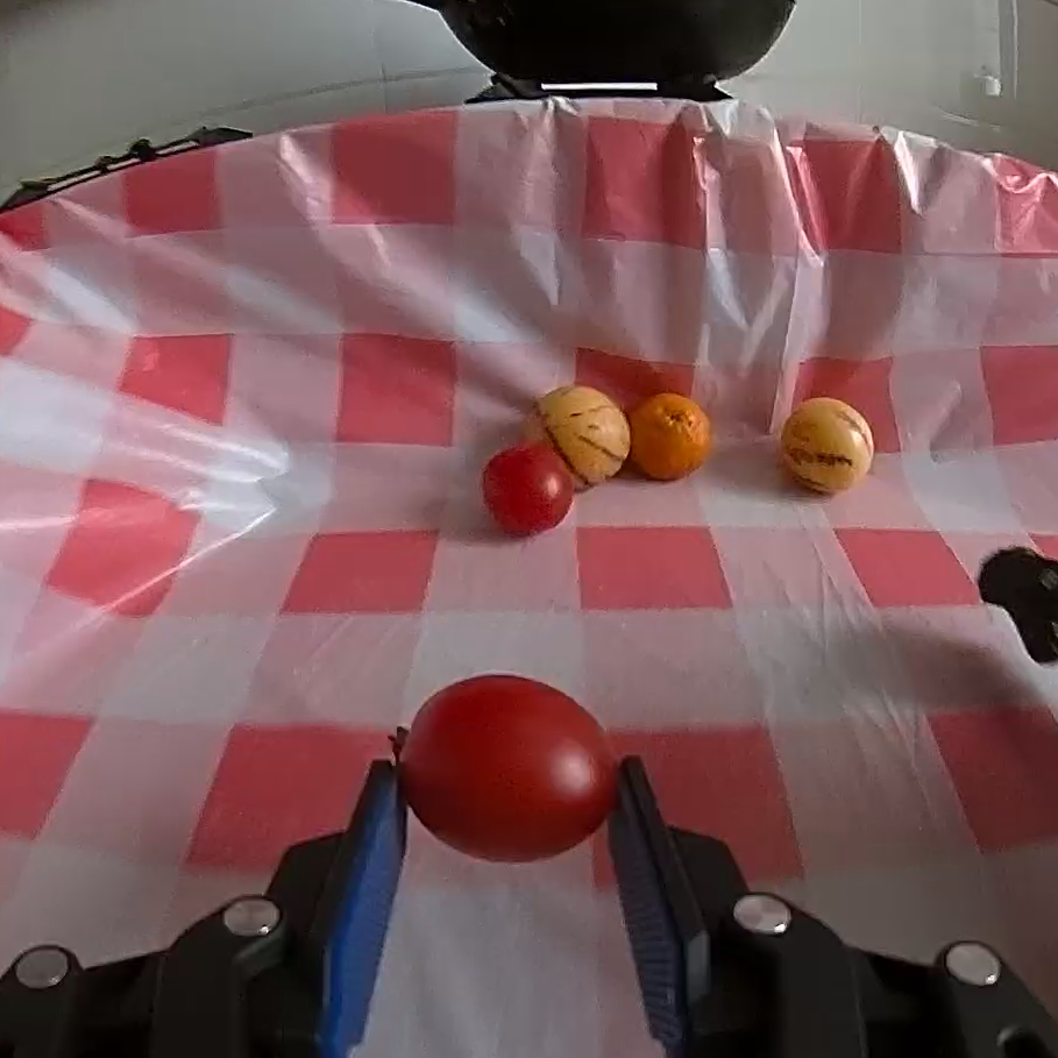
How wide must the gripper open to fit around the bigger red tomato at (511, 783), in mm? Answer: 36mm.
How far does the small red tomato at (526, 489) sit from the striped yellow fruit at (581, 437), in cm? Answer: 4cm.
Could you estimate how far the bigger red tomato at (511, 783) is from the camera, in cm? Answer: 11cm.
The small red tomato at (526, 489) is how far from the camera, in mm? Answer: 284mm.
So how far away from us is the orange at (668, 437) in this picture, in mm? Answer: 311mm.
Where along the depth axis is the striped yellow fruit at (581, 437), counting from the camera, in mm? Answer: 298mm.
